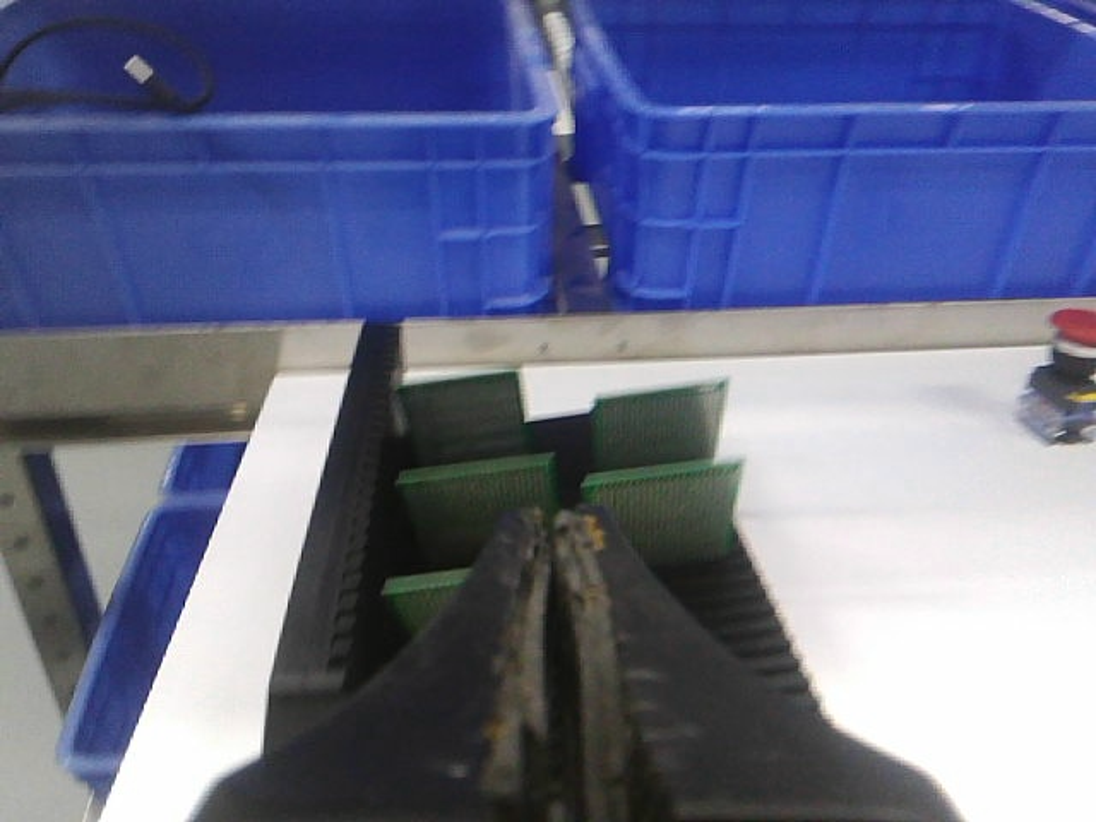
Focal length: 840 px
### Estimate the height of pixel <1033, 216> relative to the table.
9.8 cm

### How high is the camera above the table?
28.0 cm

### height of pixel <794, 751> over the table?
22.7 cm

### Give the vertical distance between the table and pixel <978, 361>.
0.0 cm

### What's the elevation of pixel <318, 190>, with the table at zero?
12.9 cm

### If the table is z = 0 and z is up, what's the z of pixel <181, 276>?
7.1 cm

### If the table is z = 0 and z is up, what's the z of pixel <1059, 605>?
0.0 cm

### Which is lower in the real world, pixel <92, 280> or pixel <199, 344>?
Pixel <199, 344>

